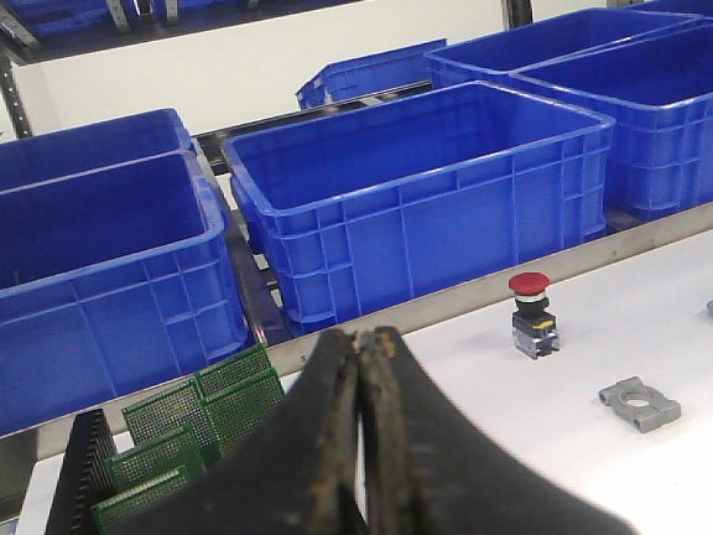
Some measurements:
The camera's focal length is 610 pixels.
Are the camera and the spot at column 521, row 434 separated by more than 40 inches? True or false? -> false
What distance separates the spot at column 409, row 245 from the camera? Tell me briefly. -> Estimated at 26.5 inches.
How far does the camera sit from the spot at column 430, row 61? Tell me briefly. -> About 47.9 inches.
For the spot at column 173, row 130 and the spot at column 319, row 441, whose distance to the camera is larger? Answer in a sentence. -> The spot at column 173, row 130 sits farther back.
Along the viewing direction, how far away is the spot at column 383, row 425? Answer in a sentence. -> That's 3.8 inches.
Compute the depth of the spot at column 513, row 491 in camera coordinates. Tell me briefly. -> 2.6 inches from the camera.
